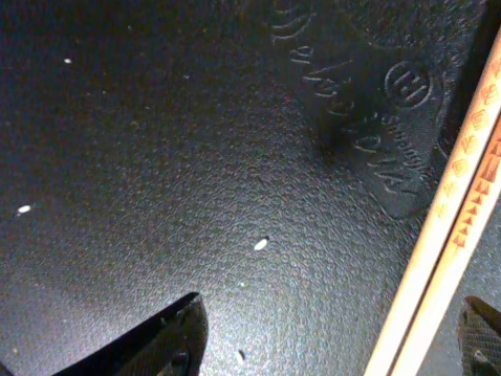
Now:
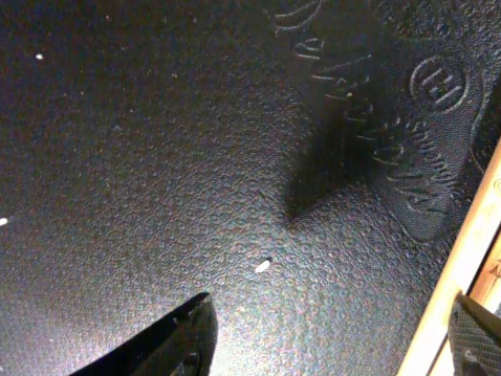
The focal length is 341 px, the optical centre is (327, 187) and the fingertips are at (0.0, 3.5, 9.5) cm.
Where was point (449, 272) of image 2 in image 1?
[421, 246]
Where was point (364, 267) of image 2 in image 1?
[348, 243]
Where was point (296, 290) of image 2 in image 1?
[289, 266]
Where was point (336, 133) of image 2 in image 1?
[324, 126]
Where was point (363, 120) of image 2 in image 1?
[345, 115]
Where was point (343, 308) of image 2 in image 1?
[331, 281]
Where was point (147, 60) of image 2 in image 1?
[162, 64]
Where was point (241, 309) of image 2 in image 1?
[241, 285]
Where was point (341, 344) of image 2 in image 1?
[329, 314]
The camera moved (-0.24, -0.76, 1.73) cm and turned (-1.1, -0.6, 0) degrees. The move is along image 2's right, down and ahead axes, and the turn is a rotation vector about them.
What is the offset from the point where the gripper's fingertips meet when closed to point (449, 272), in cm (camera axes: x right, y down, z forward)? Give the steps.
Match in image 1: (421, 246)
Lens distortion: small
With the camera's turn undone = (421, 246) rotated by (1.1, 0.6, 0) degrees = (425, 239)
Shift in y = 239 - 272 = -33 px
Pixels from centre = 239 - 187 = 52 px
Depth = (focal length × move down - pixels from centre × move ahead) / shift = (341 × (-0.76) - 52 × 1.73) / (-33) = (-259.16 - 89.96) / (-33) = -349.12 / (-33) = 10.6 cm
Right of the camera = (x - centre x) × depth / focal length = (449 - 327) × 10.6 / 341 = 3.8 cm
Down from the camera = (y - centre y) × depth / focal length = (272 - 187) × 10.6 / 341 = 2.6 cm
From the fingertips = (right, down, depth) - fingertips = (3.8, 2.6, 10.6) - (0.0, 3.5, 9.5) = (3.8, -0.9, 1.1) cm
Between the fingers? maybe
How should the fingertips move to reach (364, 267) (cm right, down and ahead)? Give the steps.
Match in image 1: (348, 243)
Lens distortion: small
With the camera's turn undone = (348, 243) rotated by (1.1, 0.6, 0) degrees = (352, 236)
Shift in y = 236 - 267 = -31 px
Pixels from centre = 236 - 187 = 49 px
Depth = (focal length × move down - pixels from centre × move ahead) / shift = (341 × (-0.76) - 49 × 1.73) / (-31) = (-259.16 - 84.77) / (-31) = -343.93 / (-31) = 11.1 cm
Right of the camera = (x - centre x) × depth / focal length = (364 - 327) × 11.1 / 341 = 1.2 cm
Down from the camera = (y - centre y) × depth / focal length = (267 - 187) × 11.1 / 341 = 2.6 cm
From the fingertips = (right, down, depth) - fingertips = (1.2, 2.6, 11.1) - (0.0, 3.5, 9.5) = (1.2, -0.9, 1.6) cm
Between the fingers? no
